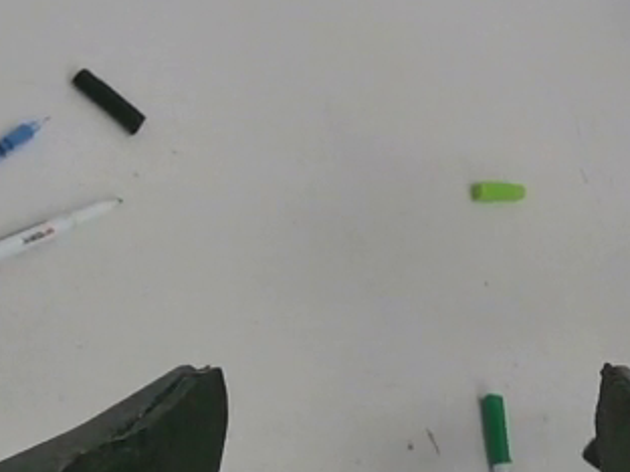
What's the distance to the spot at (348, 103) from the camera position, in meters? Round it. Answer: 0.52
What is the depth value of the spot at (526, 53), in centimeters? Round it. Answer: 62
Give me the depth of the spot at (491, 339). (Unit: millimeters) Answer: 495
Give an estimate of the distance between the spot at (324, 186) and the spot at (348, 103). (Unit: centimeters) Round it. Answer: 7
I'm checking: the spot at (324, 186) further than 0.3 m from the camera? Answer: Yep
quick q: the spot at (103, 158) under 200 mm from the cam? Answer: Nope
